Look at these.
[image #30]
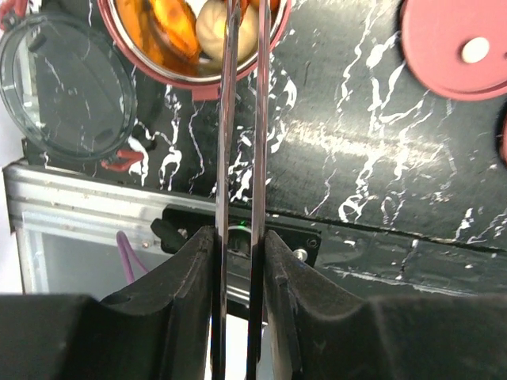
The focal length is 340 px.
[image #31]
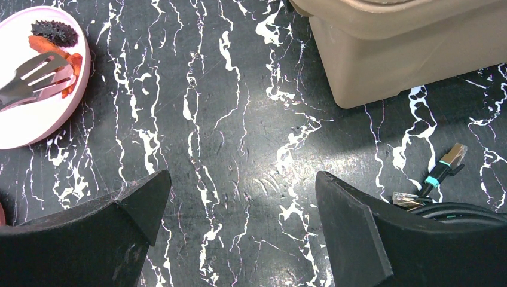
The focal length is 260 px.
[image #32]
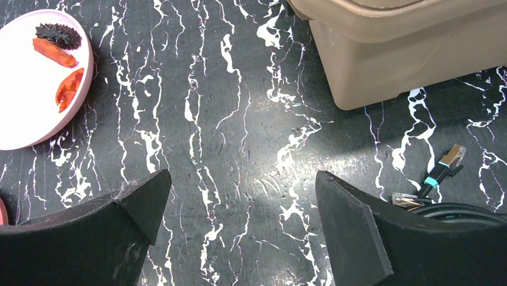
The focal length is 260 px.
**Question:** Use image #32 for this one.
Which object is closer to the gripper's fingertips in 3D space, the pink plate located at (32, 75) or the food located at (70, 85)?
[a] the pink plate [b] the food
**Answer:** [b]

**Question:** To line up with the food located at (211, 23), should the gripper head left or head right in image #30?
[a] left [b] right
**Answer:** [a]

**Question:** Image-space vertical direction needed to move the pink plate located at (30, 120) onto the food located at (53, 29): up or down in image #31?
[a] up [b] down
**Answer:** [a]

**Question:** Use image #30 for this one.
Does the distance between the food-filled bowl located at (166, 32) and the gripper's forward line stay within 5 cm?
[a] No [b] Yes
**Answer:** [a]

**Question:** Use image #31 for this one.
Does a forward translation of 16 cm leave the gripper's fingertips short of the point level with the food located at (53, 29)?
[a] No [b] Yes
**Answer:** [b]

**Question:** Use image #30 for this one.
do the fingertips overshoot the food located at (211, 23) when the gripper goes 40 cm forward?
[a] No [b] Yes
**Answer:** [b]

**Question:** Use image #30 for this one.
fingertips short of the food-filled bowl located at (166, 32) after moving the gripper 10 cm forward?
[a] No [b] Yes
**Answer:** [b]

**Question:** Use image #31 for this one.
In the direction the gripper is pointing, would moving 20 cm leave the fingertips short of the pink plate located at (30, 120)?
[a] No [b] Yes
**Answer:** [a]

